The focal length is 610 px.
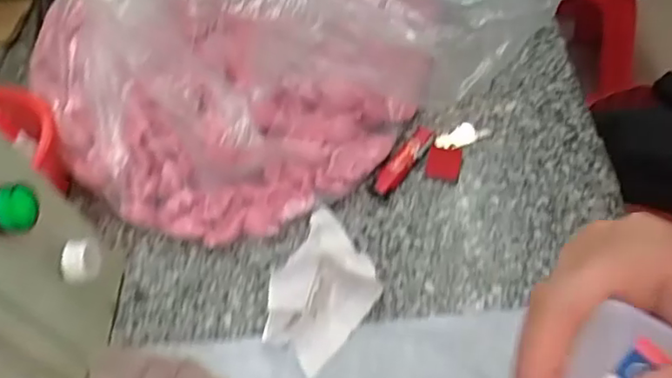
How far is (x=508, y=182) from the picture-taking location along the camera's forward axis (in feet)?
1.566

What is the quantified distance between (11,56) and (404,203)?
498mm

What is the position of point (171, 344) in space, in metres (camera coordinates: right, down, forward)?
(-0.114, 0.109, 0.452)

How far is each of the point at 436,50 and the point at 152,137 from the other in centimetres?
23.1

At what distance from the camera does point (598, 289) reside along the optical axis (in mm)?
183

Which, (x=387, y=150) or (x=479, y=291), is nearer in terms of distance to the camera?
(x=479, y=291)

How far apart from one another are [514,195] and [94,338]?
320 mm

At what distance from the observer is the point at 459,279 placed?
436 mm

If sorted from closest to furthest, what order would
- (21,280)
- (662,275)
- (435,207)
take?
(662,275)
(21,280)
(435,207)

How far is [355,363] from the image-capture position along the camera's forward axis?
41.3cm

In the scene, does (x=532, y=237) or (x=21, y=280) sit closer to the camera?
(x=21, y=280)

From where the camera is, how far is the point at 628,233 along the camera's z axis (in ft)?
0.613

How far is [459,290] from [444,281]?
1.3 cm

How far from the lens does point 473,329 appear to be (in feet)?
1.341

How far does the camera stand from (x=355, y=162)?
49.4 centimetres

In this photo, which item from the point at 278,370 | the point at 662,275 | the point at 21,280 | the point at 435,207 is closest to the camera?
the point at 662,275

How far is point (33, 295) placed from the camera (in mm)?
391

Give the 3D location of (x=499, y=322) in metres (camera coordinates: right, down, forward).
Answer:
(0.111, 0.091, 0.408)

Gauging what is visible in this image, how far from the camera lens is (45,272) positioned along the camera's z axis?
408mm

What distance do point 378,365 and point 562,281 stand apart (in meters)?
0.241

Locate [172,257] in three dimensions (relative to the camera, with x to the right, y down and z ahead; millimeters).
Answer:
(-128, 54, 503)

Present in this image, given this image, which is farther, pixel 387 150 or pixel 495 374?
pixel 387 150

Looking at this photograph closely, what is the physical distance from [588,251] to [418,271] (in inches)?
10.28
